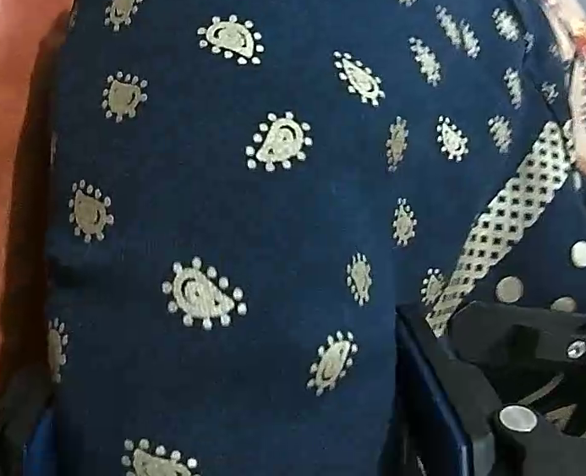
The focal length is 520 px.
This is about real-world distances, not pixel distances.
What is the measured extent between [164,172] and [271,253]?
0.022m

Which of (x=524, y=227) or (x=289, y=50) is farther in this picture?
(x=524, y=227)

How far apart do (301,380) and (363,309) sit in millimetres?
18

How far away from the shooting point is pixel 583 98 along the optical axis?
1.426 feet

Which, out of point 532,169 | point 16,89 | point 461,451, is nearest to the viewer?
point 461,451

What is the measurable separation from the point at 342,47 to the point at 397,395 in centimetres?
6.9

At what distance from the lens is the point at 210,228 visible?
81 mm

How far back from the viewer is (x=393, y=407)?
3.73 inches

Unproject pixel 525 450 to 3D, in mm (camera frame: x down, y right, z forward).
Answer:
(34, 37, 71)

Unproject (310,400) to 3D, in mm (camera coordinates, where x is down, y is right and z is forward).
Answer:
(27, 3, 83)

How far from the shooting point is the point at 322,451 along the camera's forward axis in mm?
83

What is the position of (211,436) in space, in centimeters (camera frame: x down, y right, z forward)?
(3.1, -1.2, 7.6)

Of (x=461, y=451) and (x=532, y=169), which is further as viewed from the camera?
(x=532, y=169)

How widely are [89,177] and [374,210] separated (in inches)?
2.11

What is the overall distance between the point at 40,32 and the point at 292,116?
3.30 inches

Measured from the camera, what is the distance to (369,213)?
3.87 inches

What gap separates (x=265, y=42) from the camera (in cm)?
8.8

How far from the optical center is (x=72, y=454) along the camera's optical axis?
79mm

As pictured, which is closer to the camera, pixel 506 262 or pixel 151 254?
pixel 151 254

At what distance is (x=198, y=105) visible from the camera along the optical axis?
0.084m

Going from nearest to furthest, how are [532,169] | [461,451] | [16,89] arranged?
[461,451] → [16,89] → [532,169]

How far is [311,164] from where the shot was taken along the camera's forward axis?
0.290ft

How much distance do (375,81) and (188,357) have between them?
0.065 metres
